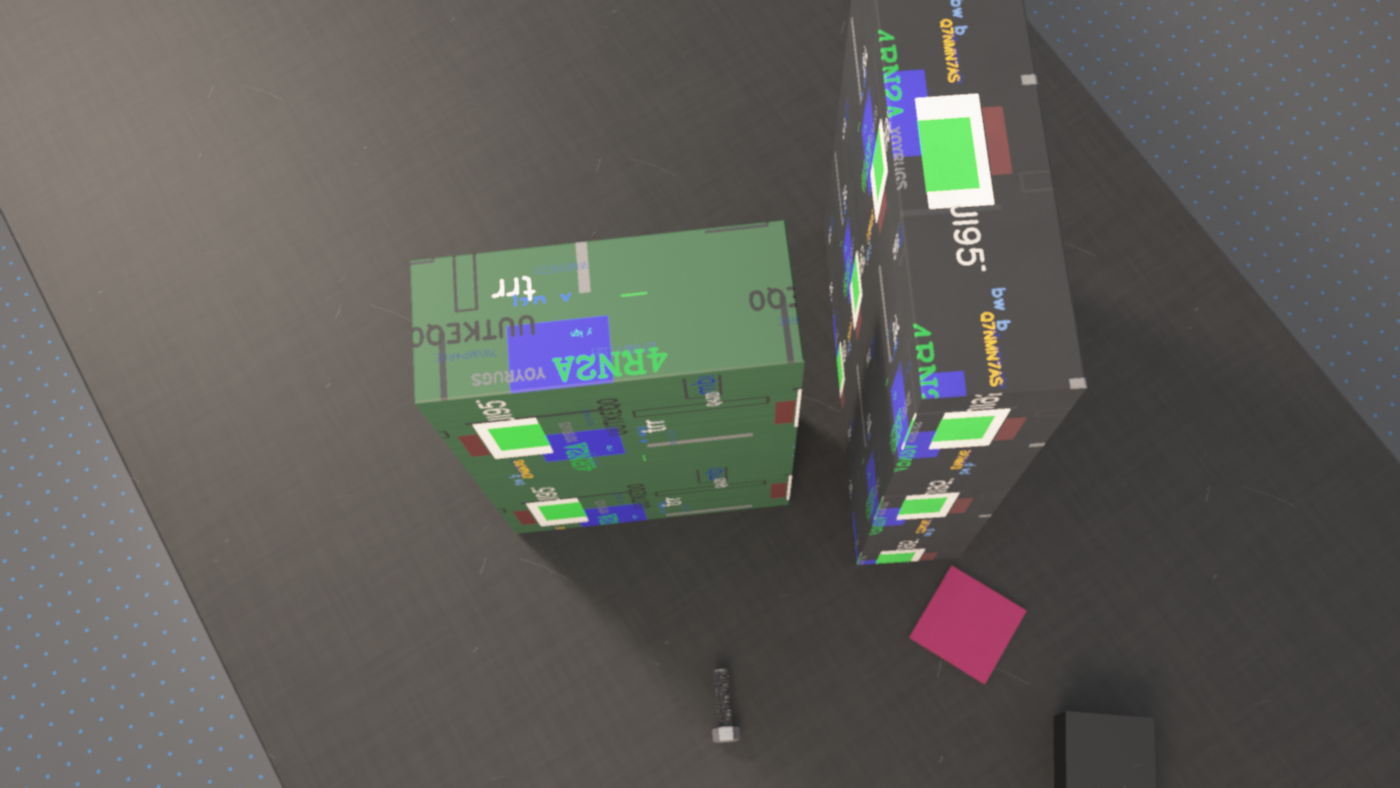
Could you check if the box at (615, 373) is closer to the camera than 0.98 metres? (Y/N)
Y

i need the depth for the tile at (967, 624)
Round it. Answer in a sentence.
I'd say 0.71 metres.

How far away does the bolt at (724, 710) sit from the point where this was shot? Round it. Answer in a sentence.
It's roughly 0.70 metres from the lens.

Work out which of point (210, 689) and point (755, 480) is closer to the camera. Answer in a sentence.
It looks like point (755, 480) is nearer.

